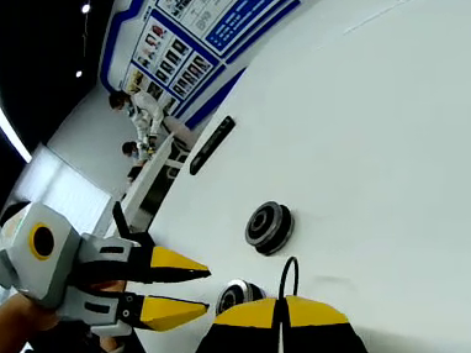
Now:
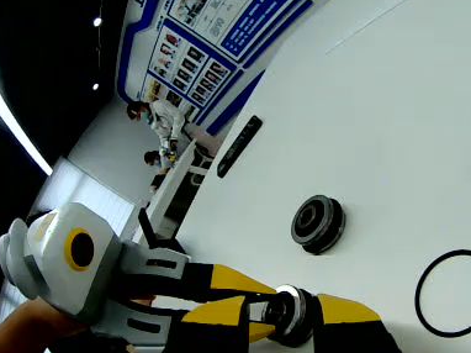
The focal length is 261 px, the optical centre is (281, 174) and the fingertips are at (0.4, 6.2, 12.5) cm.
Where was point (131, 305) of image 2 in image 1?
[87, 290]
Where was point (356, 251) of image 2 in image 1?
[303, 253]
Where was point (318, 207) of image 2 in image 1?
[269, 213]
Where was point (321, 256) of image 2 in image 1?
[269, 256]
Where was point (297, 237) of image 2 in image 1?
[250, 239]
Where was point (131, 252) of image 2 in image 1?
[87, 243]
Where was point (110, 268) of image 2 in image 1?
[70, 258]
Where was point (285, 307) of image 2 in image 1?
[234, 299]
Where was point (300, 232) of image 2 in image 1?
[252, 235]
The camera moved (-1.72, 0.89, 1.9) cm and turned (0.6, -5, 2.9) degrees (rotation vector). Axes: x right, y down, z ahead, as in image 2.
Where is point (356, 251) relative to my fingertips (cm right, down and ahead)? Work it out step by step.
Same point in image 1: (303, 253)
Lens distortion: too large to triangulate
Depth by eye ≈ 16.4 cm
Right of the camera ≈ 5.1 cm
Down from the camera ≈ 5.1 cm
Offset = (right, down, depth) − fingertips = (5.1, 5.1, 16.4) − (0.4, 6.2, 12.5) = (4.7, -1.1, 3.9) cm
Between the fingers? no
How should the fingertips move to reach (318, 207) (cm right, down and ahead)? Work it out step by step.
Same point in image 1: (269, 213)
Lens distortion: small
With the camera's turn undone = (269, 213) rotated by (-0.6, 5, -2.9) degrees = (294, 216)
Disparity in x = 294 − 318 = -24 px
Pixels from centre = 294 − 281 = 13 px
Depth = (focal length × move right − pixels from centre × move ahead) ÷ disparity = (261 × (-1.72) − 13 × 1.9) ÷ (-24) = (-448.92 − 24.7) ÷ (-24) = -473.62 ÷ (-24) = 19.7 cm
Right of the camera = (x − centre x) × depth ÷ focal length = (318 − 281) × 19.7 ÷ 261 = 2.8 cm
Down from the camera = (y − centre y) × depth ÷ focal length = (207 − 174) × 19.7 ÷ 261 = 2.5 cm
Offset = (right, down, depth) − fingertips = (2.8, 2.5, 19.7) − (0.4, 6.2, 12.5) = (2.4, -3.7, 7.2) cm
Between the fingers? no
